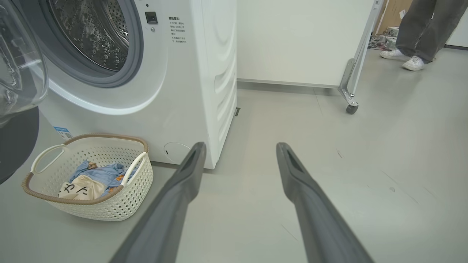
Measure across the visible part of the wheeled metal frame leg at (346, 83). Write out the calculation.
True size ≈ 25.9 cm
Edge pixels: (346, 65), (348, 112)
Size in pixels = √((348 − 346)² + (112 − 65)²) = 47 px
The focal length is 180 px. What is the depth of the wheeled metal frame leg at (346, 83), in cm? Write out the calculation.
Depth = focal length × true size / size in pixels = 180 × 25.9 / 47 = 99.2 cm
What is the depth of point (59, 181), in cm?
52.9
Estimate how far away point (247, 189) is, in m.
0.591
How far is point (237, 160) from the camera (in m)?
0.697
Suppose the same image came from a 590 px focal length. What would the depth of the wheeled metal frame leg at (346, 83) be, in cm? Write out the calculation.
Depth = focal length × true size / size in pixels = 590 × 25.9 / 47 = 325.1 cm
